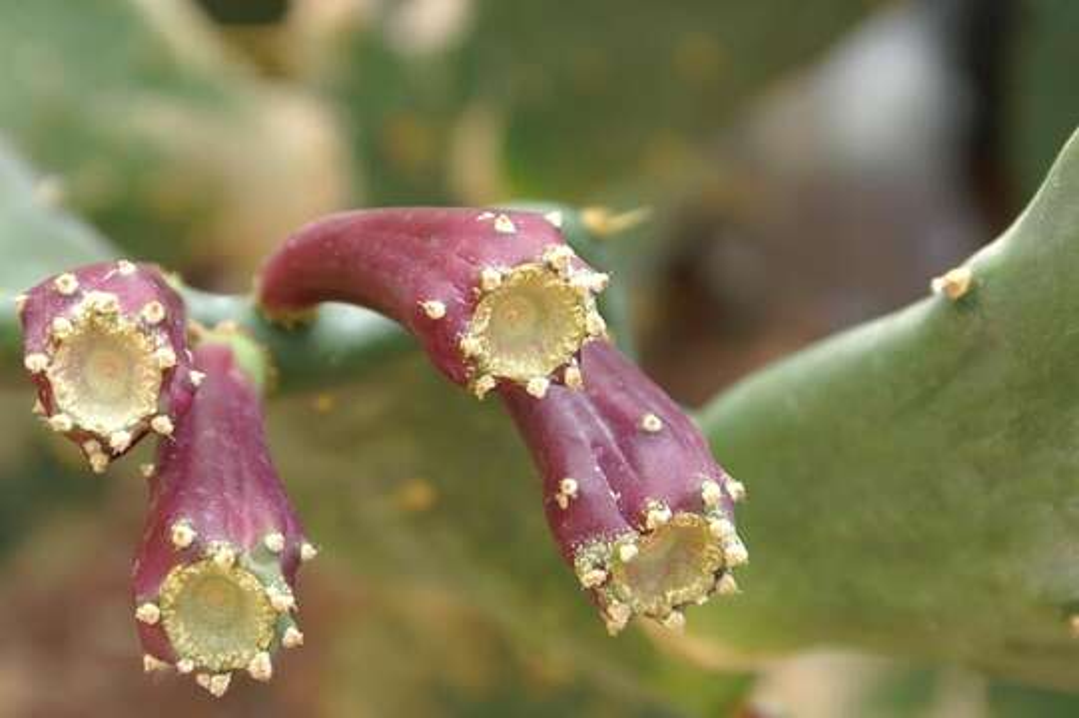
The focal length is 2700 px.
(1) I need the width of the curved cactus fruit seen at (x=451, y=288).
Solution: 2.1 centimetres
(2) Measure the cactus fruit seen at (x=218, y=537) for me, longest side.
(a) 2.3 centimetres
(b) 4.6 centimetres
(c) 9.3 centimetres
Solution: b
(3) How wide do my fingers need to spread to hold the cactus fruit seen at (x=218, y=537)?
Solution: 2.2 centimetres
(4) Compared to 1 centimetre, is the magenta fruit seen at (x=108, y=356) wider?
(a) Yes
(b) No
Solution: a
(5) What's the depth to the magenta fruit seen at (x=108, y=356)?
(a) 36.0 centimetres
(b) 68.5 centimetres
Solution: a
